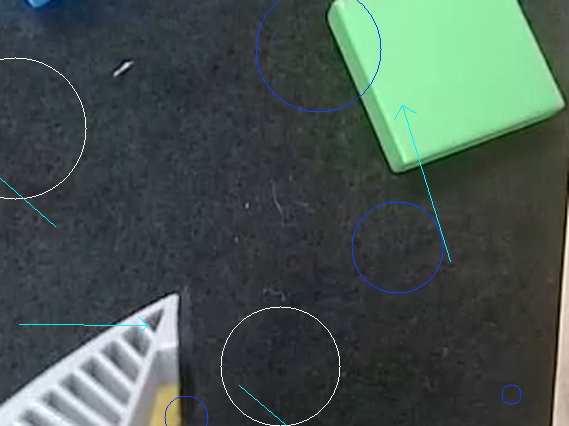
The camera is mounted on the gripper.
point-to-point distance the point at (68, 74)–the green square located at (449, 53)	0.073 metres
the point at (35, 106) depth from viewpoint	0.157 metres
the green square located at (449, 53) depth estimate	0.161 metres
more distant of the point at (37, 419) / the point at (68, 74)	the point at (68, 74)
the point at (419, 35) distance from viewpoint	0.160 metres
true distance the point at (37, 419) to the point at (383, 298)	0.080 metres
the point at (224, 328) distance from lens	0.155 metres
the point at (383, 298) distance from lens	0.160 metres
